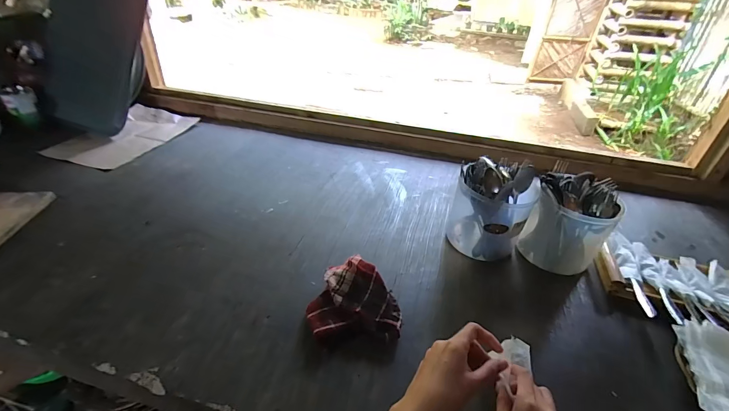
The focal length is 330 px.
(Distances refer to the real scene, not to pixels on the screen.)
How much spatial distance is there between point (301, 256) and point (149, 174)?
50.4 cm

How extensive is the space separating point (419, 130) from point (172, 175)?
68.9 cm

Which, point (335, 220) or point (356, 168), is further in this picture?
point (356, 168)

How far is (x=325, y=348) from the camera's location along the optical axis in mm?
449

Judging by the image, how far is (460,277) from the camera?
593 mm

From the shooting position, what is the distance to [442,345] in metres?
0.356

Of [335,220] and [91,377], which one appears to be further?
[335,220]

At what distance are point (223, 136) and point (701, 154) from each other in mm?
1338

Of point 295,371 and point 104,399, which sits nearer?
point 295,371

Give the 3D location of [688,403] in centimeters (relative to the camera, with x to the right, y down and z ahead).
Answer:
(41.8, 25.5, 42.2)

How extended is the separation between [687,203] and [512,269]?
24.68 inches

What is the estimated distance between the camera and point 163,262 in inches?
22.07

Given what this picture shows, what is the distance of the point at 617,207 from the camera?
571 millimetres

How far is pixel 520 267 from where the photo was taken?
2.033 feet

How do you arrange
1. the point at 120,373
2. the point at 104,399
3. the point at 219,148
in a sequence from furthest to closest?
the point at 219,148, the point at 104,399, the point at 120,373

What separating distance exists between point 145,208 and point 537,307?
2.614ft

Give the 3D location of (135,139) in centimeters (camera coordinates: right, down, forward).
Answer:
(-67.7, -19.3, 96.6)

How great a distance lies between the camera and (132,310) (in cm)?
49.3

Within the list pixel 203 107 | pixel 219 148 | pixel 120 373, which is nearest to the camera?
pixel 120 373

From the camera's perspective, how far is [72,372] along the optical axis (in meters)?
0.433

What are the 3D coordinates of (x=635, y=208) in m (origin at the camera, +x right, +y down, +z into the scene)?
(0.693, 0.007, 0.837)

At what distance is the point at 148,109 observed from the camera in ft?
3.536

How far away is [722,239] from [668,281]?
1.035 ft
